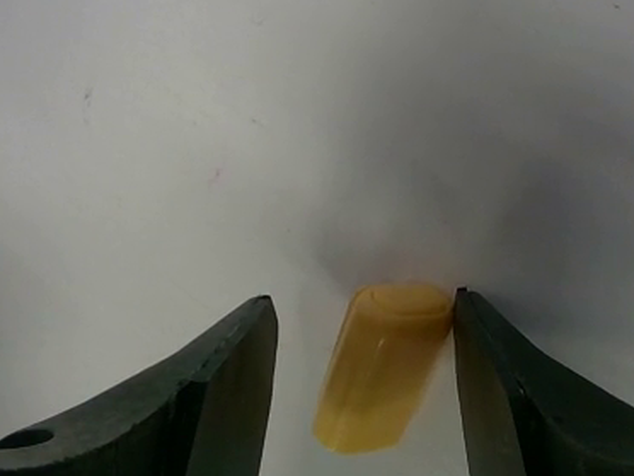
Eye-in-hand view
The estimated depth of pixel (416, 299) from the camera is 143 millimetres.
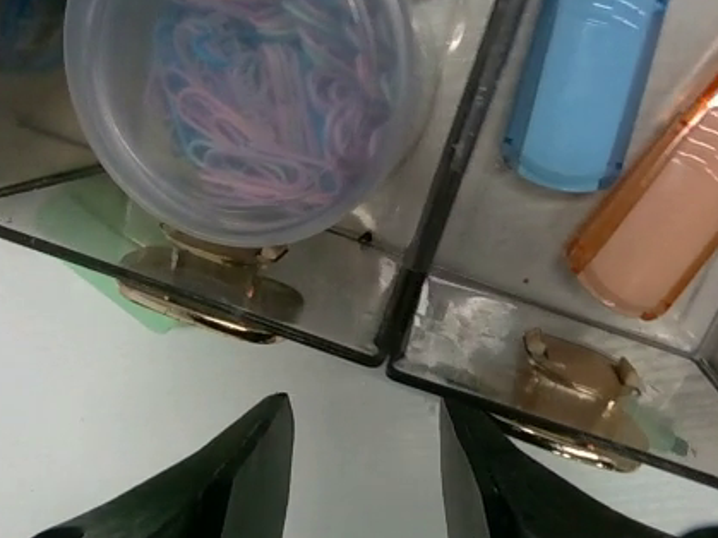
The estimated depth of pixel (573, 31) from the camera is 134 millimetres.
